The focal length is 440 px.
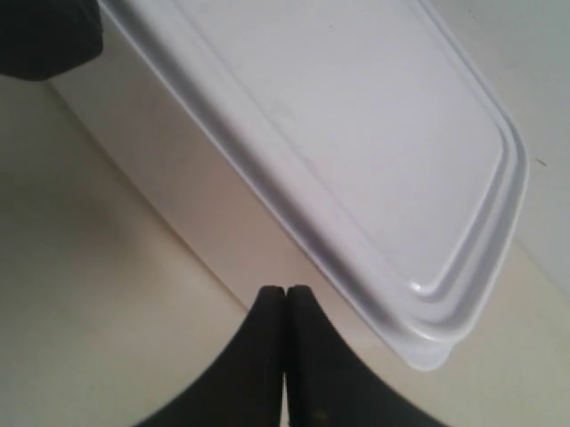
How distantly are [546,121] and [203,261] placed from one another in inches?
6.87

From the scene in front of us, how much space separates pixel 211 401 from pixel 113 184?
10.4 cm

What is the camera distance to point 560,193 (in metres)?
0.231

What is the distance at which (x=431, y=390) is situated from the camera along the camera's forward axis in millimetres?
194

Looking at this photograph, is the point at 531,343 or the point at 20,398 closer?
the point at 20,398

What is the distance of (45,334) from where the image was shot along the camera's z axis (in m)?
0.124

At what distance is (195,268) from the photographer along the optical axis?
0.512 feet

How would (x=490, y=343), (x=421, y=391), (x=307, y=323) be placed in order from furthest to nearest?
(x=490, y=343) > (x=421, y=391) > (x=307, y=323)

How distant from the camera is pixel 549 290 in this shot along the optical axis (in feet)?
0.921

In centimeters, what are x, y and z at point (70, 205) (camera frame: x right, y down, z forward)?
(-6.8, 0.3, 14.1)

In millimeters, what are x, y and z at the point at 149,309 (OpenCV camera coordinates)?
(-43, 36, 142)

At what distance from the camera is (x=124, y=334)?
135 millimetres

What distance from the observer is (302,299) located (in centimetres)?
10.6

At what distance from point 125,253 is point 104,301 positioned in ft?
0.054

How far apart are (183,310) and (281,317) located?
0.202ft

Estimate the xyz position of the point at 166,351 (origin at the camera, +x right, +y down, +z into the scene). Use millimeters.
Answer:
(-37, 49, 139)

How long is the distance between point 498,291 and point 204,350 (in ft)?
0.597

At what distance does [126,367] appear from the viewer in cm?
13.1

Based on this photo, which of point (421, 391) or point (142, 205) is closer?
point (142, 205)

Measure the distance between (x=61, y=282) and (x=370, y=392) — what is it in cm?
10.0

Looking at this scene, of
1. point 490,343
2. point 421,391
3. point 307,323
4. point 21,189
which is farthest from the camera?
point 490,343

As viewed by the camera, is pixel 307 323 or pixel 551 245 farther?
pixel 551 245

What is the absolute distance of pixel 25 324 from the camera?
0.400ft
